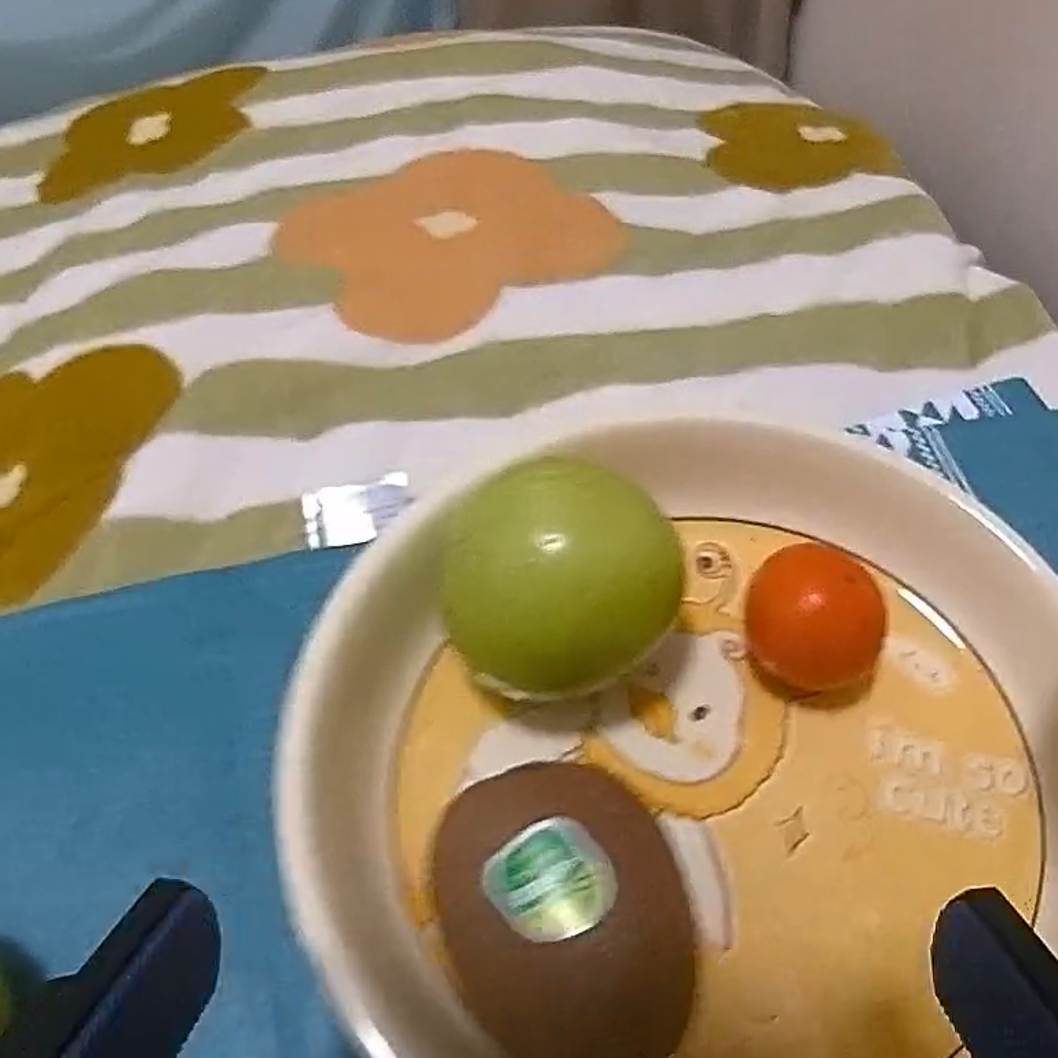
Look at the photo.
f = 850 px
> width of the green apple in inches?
2.2 inches
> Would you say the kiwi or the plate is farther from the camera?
the plate
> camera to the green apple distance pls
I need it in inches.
7.0 inches
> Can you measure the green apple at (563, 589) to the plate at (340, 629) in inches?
2.0 inches
